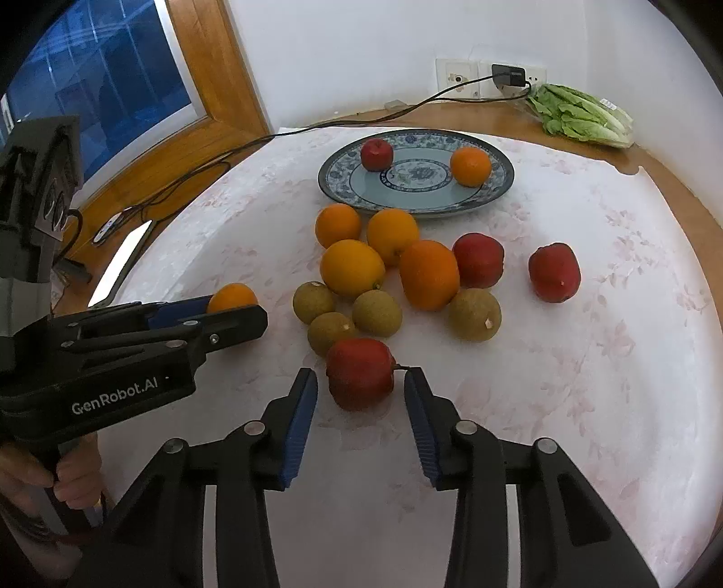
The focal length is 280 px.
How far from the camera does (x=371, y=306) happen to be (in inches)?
5.36

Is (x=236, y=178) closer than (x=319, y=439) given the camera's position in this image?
No

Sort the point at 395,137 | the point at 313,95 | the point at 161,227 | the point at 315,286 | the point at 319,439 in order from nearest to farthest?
1. the point at 319,439
2. the point at 315,286
3. the point at 395,137
4. the point at 161,227
5. the point at 313,95

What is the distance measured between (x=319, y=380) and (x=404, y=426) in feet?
0.160

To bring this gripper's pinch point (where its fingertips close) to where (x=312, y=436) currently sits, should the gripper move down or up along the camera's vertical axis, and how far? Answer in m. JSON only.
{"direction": "down", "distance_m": 0.026}

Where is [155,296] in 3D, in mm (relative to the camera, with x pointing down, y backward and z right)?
(-8, -210, -191)

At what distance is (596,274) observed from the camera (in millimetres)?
140

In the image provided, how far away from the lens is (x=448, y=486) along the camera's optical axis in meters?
0.064

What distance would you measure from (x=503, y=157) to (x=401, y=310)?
0.629ft

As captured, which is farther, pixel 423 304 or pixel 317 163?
pixel 317 163

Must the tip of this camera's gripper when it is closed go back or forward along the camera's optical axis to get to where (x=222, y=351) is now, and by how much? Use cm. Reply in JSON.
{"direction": "forward", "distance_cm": 3.0}

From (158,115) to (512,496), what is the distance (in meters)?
0.954

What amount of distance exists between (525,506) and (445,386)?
7.4 cm

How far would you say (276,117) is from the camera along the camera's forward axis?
41.4 cm

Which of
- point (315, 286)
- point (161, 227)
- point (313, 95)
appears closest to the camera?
point (315, 286)

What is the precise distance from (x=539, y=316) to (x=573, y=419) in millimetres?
61

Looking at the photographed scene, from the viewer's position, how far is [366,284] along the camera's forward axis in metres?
0.144

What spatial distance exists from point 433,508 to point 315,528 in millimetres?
53

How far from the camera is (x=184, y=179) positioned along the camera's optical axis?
0.414m

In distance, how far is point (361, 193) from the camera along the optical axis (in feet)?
0.735

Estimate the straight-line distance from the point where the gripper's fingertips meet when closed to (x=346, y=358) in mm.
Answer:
25

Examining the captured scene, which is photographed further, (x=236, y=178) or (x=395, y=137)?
(x=236, y=178)

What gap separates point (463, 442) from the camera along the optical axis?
69 millimetres

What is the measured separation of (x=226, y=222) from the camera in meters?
0.253

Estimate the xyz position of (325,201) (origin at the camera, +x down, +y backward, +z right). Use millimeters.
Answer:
(-92, -236, -31)

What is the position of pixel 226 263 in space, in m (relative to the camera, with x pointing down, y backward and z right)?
(-0.034, -0.210, -0.111)

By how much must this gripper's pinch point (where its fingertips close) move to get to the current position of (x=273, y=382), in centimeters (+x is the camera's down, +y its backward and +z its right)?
(0.5, -1.2, -4.8)
